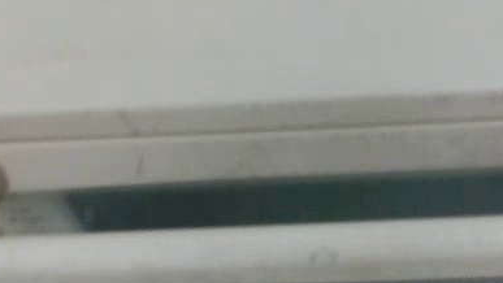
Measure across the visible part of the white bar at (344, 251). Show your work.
Physical size: about 2.3 cm
Edges: (343, 223), (346, 281)
Size in pixels = sqrt((346 - 343)^2 + (281 - 223)^2) = 58 px
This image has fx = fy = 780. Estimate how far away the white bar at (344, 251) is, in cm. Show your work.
Depth = focal length * physical size / size in pixels = 780 * 2.3 / 58 = 30.9 cm
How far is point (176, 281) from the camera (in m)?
0.30
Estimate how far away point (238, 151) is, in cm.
29.9
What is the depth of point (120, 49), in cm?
29.5
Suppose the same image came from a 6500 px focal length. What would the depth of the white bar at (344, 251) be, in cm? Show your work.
Depth = focal length * physical size / size in pixels = 6500 * 2.3 / 58 = 257.8 cm
